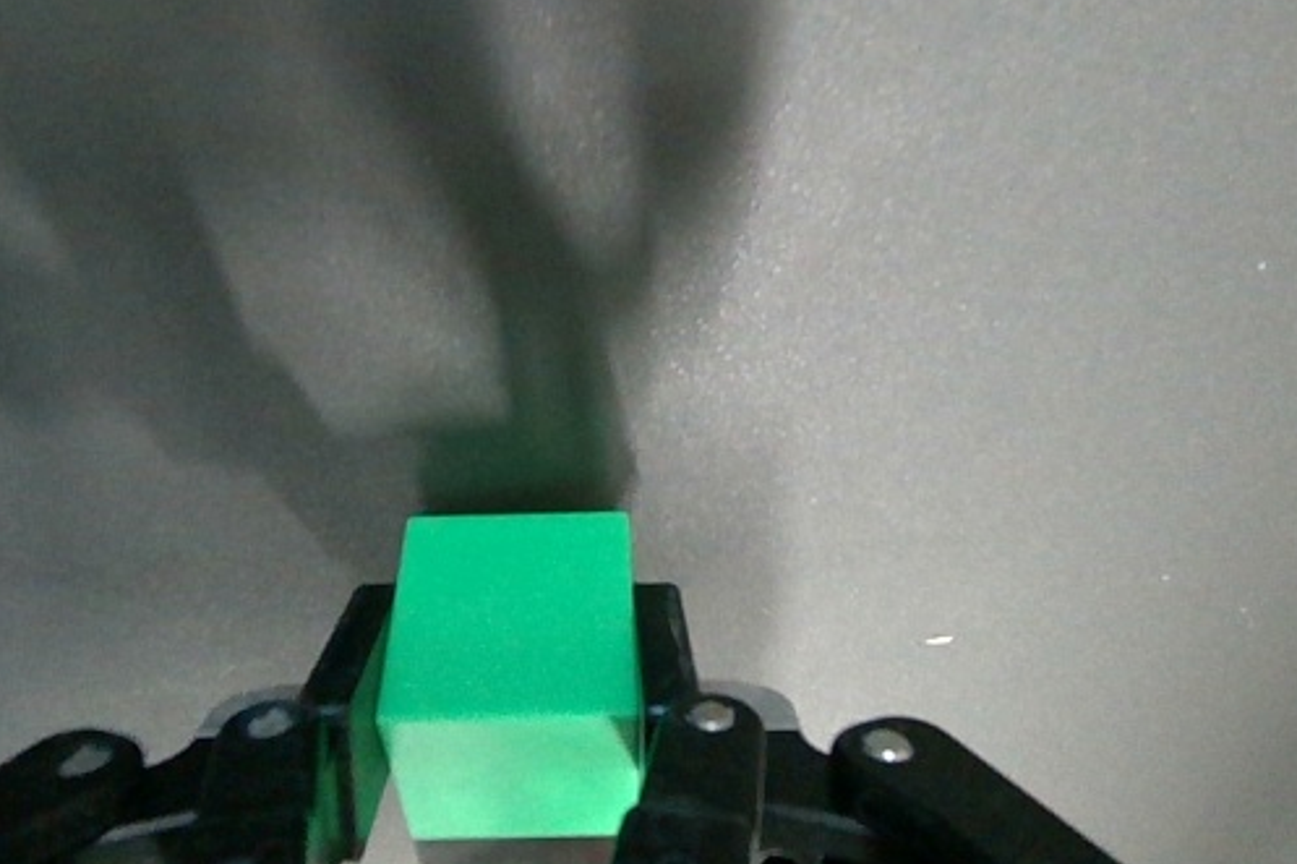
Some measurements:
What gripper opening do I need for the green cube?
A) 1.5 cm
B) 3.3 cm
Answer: B)
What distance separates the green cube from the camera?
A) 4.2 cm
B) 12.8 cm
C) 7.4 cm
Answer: B)
